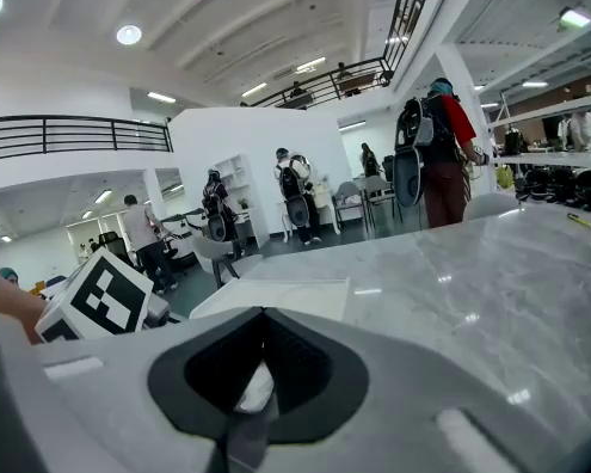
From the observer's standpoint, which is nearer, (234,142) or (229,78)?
(234,142)

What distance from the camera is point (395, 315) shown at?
28.0cm

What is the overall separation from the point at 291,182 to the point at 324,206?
2.774 feet

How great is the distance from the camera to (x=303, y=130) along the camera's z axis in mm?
2970

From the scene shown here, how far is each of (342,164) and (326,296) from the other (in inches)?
125.57

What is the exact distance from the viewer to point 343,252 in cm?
58.4

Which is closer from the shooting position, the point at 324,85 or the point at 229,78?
the point at 324,85

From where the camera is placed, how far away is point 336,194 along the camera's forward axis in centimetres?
309.0

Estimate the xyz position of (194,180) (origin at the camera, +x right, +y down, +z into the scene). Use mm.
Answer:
(-2455, -1343, 3814)

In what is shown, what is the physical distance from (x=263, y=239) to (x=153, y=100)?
6650mm

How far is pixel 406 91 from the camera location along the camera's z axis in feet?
9.857

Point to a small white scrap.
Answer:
[253,389]

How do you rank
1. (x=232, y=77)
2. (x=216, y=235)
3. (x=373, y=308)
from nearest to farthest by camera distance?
(x=373, y=308) → (x=216, y=235) → (x=232, y=77)

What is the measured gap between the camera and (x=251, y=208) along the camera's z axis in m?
3.354

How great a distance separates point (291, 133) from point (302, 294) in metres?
3.384

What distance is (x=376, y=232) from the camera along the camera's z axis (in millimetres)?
2606

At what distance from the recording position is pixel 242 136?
3214mm

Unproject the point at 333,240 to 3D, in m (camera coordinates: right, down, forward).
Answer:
(0.583, 0.066, 2.761)
